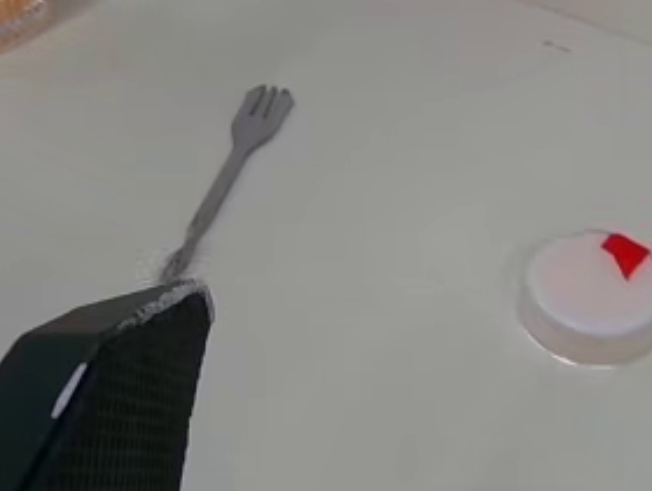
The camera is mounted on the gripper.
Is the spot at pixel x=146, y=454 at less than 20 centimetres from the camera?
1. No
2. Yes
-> 2
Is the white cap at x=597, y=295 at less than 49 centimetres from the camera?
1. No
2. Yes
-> 2
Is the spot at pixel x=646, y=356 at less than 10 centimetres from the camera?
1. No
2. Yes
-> 1
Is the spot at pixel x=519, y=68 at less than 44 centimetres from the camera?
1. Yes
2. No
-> 1
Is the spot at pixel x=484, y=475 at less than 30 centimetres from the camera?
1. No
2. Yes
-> 2
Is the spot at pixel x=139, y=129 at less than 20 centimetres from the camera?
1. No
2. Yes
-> 1
